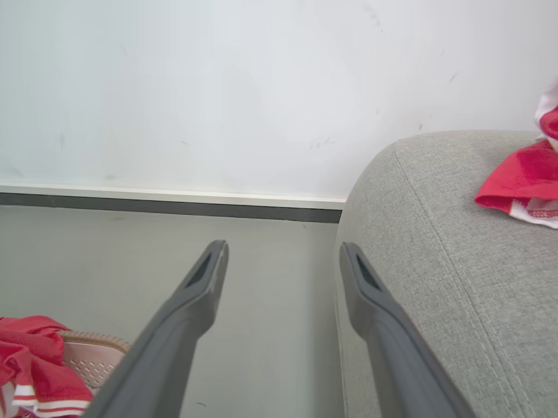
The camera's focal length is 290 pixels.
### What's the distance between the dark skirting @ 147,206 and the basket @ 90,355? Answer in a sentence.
The distance of the dark skirting @ 147,206 from the basket @ 90,355 is about 454 millimetres.

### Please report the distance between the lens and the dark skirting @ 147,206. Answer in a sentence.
The image puts the dark skirting @ 147,206 at a depth of 717 millimetres.

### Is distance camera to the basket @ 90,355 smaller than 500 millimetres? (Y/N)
Y

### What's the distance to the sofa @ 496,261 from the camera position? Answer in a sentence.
The range from the camera to the sofa @ 496,261 is 167 millimetres.

